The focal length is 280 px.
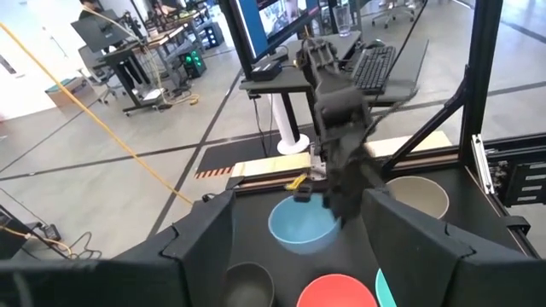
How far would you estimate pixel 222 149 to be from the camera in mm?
3005

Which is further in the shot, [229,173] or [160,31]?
[160,31]

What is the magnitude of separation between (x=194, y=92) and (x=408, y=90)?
13.910 feet

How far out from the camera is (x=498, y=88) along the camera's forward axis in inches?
102.14

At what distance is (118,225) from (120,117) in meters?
2.949

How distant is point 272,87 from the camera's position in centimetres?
129.8

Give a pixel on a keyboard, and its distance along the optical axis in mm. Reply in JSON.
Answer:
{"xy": [371, 66], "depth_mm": 1271}

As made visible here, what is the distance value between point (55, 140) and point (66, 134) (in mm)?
186

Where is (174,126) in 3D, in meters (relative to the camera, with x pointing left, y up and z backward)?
(1.398, 0.418, -3.820)

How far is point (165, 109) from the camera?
14.550ft

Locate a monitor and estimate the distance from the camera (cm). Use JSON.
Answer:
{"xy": [273, 26], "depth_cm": 129.4}

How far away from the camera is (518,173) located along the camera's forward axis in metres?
0.774

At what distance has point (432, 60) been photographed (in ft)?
10.897

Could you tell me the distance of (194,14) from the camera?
5564 mm

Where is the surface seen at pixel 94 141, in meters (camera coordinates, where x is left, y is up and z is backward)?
(2.746, 0.237, -4.151)

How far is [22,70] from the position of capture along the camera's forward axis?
540.4 centimetres

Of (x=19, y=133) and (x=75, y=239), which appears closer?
(x=75, y=239)

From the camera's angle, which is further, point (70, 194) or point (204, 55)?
point (204, 55)

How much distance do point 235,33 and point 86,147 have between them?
3.936m
